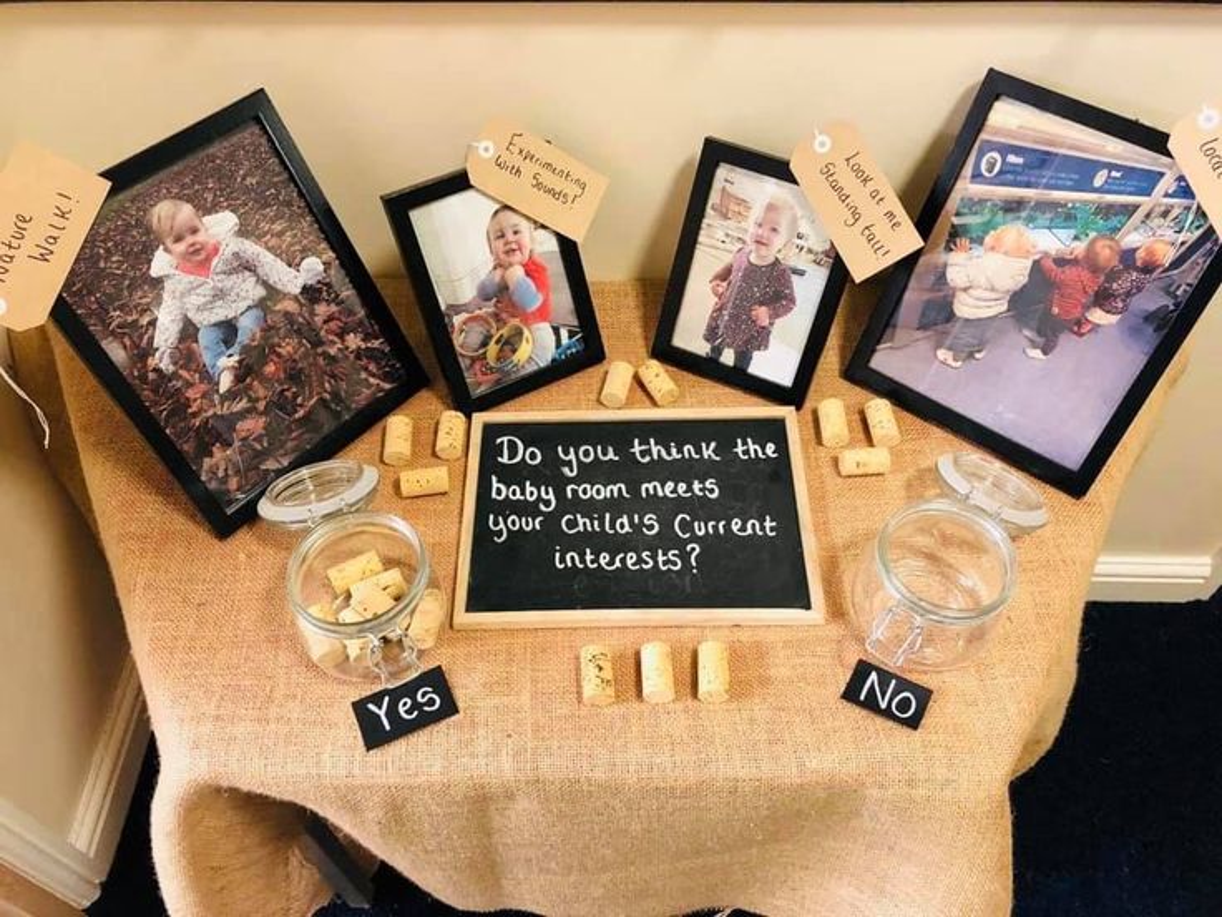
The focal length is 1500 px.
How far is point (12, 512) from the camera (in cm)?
124.8
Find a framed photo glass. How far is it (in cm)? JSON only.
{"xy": [233, 309], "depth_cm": 105.0}
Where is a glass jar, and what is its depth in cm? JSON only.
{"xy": [339, 545], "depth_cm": 106.3}
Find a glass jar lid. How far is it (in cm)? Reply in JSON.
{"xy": [317, 494], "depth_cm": 110.2}
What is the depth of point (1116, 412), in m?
1.080
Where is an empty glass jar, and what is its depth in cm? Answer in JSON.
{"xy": [943, 567], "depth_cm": 106.7}
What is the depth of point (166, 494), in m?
1.104
